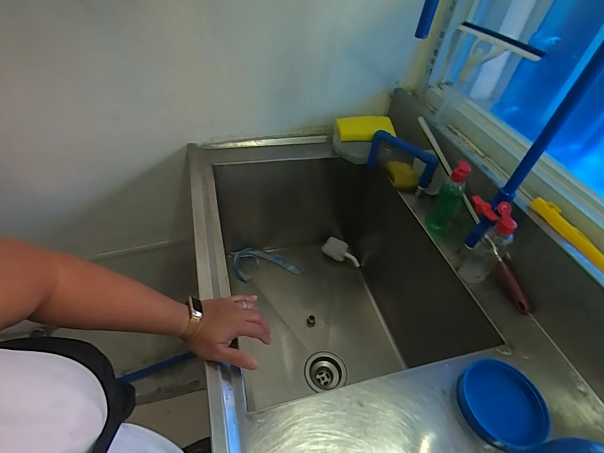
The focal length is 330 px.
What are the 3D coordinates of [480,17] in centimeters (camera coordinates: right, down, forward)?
(45.9, -53.8, 85.5)

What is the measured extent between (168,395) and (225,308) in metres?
0.943

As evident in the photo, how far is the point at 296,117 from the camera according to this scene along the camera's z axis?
3.505 ft

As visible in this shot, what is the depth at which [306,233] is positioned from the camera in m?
1.138

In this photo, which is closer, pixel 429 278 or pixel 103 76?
pixel 103 76

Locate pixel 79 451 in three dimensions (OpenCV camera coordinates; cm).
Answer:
(-14.4, 14.5, 21.5)

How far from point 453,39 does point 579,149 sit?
0.407 m

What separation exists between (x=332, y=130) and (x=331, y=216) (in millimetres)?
277

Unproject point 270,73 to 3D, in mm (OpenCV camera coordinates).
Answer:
(-80, -387, 841)

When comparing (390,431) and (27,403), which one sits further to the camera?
(390,431)

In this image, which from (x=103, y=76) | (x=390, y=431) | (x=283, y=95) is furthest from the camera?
(x=283, y=95)

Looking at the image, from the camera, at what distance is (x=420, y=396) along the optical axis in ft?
1.676

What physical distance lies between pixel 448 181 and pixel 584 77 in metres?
0.283

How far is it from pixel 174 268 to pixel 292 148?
1.801 ft

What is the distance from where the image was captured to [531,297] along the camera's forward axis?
64.9 cm

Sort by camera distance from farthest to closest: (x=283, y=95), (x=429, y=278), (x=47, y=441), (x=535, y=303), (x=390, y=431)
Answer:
(x=429, y=278) > (x=283, y=95) > (x=535, y=303) > (x=390, y=431) > (x=47, y=441)

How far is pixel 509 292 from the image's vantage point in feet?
2.150

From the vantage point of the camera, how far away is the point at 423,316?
109.0cm

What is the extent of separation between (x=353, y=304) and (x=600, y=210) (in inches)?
28.43

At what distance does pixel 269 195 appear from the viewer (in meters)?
0.988

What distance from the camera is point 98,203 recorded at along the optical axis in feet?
3.392

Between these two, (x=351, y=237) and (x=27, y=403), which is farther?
(x=351, y=237)

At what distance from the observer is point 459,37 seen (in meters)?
0.859
